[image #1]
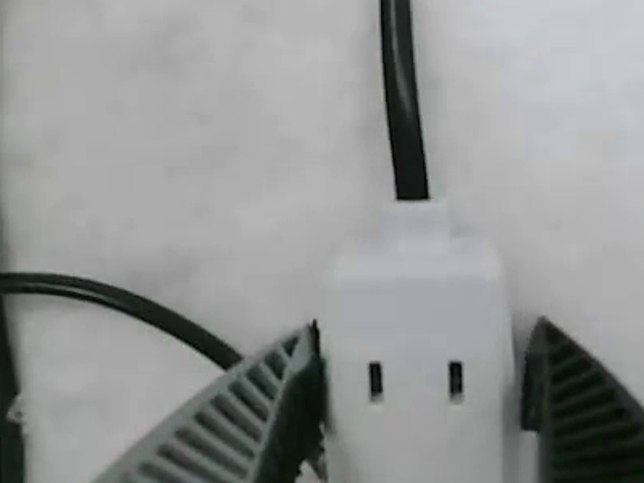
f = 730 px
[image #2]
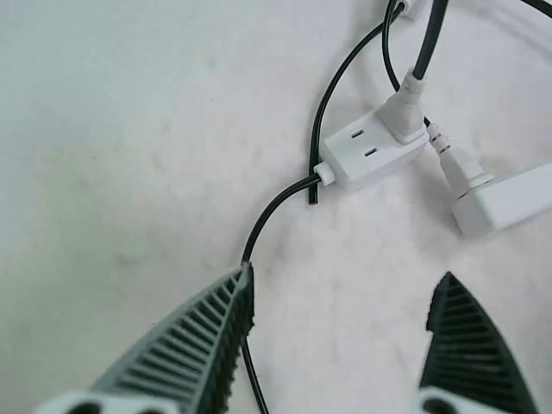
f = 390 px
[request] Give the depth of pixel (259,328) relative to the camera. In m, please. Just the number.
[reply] 0.184
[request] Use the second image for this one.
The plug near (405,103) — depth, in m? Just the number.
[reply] 0.168
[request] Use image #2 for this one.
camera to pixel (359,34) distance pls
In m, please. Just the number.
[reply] 0.231
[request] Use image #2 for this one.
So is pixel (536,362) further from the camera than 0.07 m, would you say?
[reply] Yes
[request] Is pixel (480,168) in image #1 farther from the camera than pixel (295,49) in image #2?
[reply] No
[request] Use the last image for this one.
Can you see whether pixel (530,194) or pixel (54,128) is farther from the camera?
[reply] pixel (54,128)
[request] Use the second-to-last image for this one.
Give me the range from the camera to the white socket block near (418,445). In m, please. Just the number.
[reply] 0.114
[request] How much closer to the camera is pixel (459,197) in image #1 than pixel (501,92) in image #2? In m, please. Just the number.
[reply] 0.091
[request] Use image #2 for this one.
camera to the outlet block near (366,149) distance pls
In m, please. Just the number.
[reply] 0.186
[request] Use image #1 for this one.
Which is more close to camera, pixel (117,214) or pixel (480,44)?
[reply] pixel (480,44)
